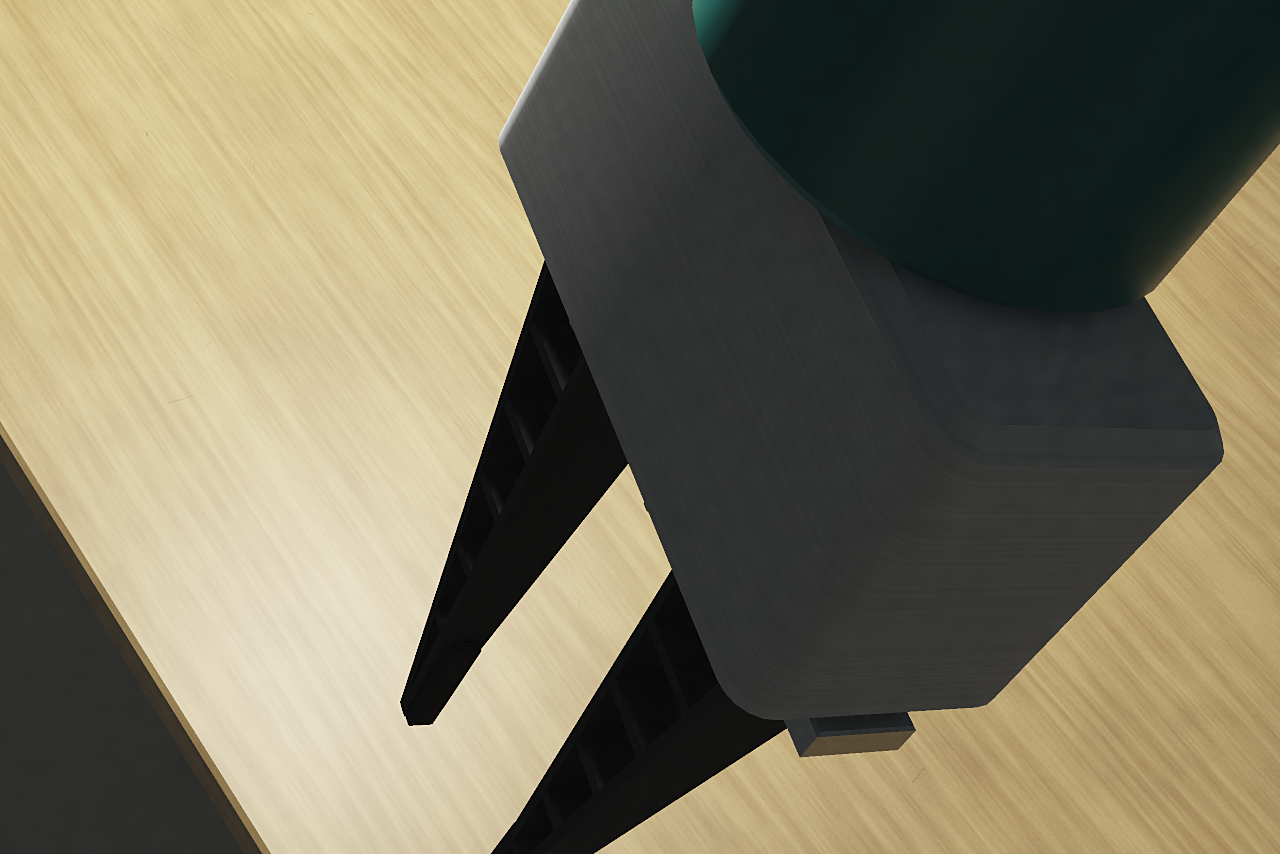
### Under 1 metre from the camera, the spot at [1098, 671]? Yes or no?
yes

### What depth does the camera see the spot at [1176, 478] at? (in metres) Roughly is fine. Tell me briefly.
I'd say 0.27 metres.

### Give me the depth of the spot at [223, 720]. (in metres) Roughly is fine. Tell me briefly.
Around 0.72 metres.

